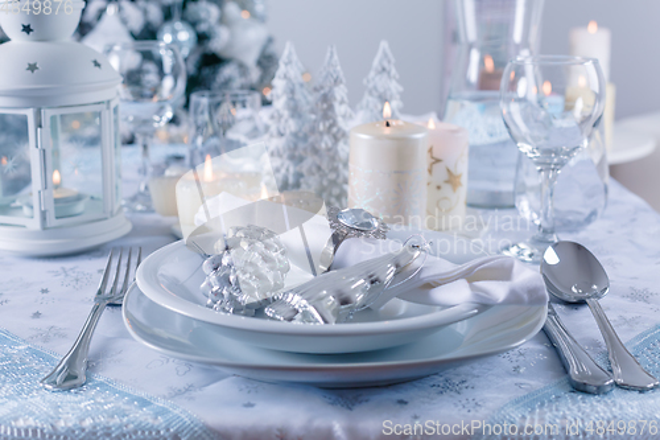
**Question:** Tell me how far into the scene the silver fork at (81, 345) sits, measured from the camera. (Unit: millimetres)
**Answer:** about 623 millimetres

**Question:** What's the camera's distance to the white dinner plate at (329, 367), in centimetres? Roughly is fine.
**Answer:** about 55 centimetres

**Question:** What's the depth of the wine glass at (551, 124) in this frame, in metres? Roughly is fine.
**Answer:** about 0.80 metres

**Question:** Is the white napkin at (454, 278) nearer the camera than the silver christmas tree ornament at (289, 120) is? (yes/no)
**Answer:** yes

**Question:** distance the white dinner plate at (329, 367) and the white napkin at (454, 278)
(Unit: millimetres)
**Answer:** about 126 millimetres

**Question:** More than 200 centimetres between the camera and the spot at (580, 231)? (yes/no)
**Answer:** no

